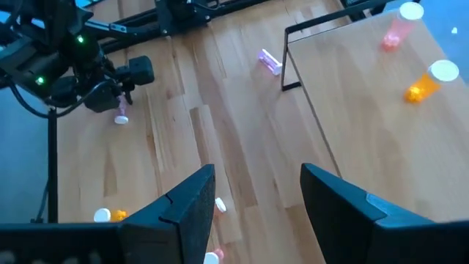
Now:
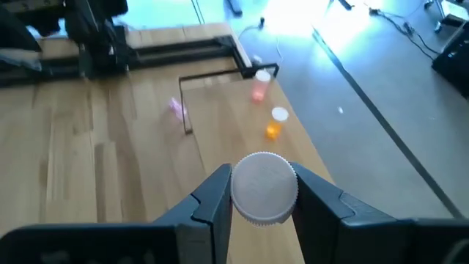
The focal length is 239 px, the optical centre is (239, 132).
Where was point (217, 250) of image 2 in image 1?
on the gripper
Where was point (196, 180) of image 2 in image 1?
[300, 145]
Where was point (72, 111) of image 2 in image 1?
[162, 75]
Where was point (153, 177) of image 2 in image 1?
[253, 142]
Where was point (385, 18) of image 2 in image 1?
out of view
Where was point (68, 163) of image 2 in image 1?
[169, 129]
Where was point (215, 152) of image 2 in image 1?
[339, 123]
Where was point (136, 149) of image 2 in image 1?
[231, 111]
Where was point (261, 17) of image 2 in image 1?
out of view
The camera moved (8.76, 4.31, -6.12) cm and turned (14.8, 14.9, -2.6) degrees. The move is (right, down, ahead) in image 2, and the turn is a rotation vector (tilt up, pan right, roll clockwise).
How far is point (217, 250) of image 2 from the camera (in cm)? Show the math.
Match in image 1: it moves with the camera, so can't triangulate
Estimated depth ≈ 6.7 cm
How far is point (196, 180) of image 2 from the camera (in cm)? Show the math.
Match in image 1: (300, 145)
Lens distortion: small
With the camera's turn undone = (300, 145) rotated by (-14.8, -14.9, 2.6) degrees = (236, 210)
Parallax in x = 236 − 196 = 40 px
Pixels from centre = 236 − 239 = -3 px
Depth = (focal length × move right − pixels from centre × move ahead) ÷ parallax = (239 × 8.76 − (-3) × (-6.12)) ÷ 40 = (2093.64 − 18.36) ÷ 40 = 2075.28 ÷ 40 = 51.9 cm
